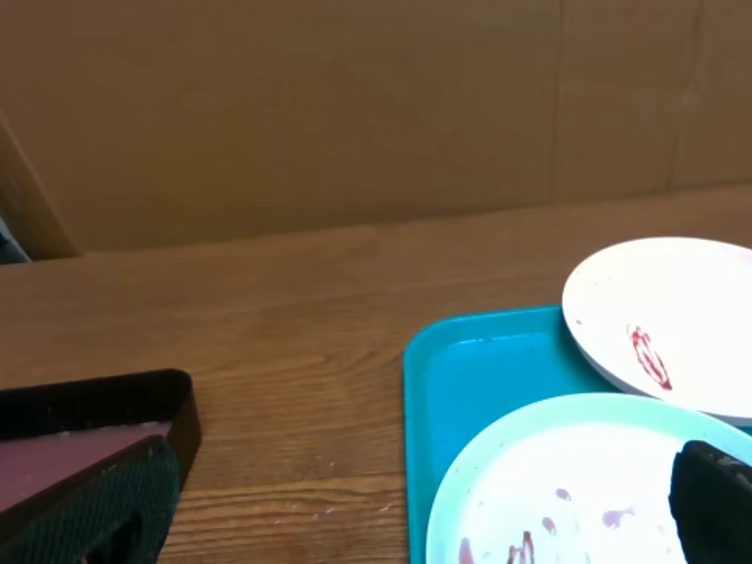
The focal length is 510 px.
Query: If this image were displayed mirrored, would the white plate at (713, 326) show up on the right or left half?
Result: left
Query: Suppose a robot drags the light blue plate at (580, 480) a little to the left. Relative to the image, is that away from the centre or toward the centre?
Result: toward the centre
